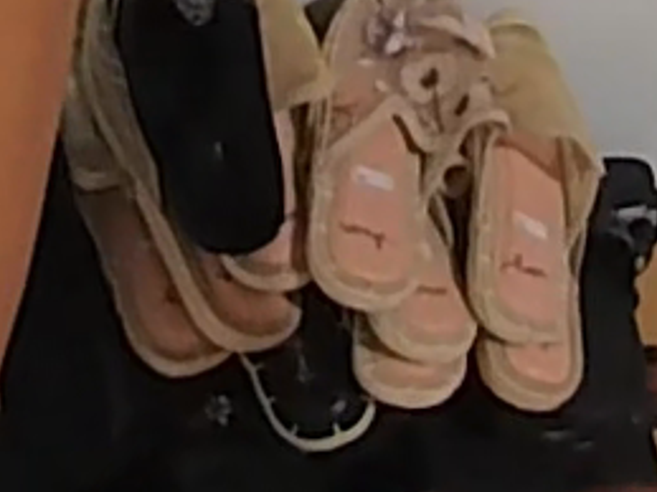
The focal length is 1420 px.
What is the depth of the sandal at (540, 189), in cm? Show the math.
Endpoints: (535, 29), (518, 410)
True span ~ 23.1 cm
Span in the image = sqrt((535 - 518)**2 + (410 - 29)**2) = 381 px
Depth = focal length * true span / span in the image = 1420 * 23.1 / 381 = 86.1 cm
